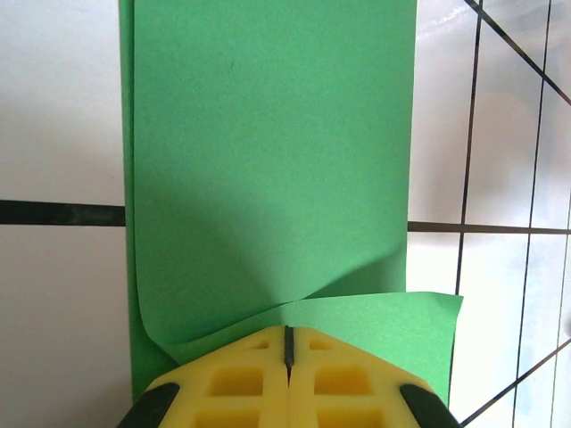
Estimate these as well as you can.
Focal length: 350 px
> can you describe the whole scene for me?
a green sheet, probably paper, lies on a pale tiled surface with dark lines between the tiles, and part of it is folded over near the bottom. a yellow gripper with dark parts pokes in from the bottom edge. a few more dark lines cross at angles on the right side.
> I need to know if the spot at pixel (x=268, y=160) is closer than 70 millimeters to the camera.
no
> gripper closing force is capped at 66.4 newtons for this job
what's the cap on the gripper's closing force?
66.4 newtons
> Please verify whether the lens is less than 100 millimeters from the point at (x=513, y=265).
no
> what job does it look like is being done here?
folding a green sheet
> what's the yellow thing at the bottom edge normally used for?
it's a gripper, used for grabbing and moving things.
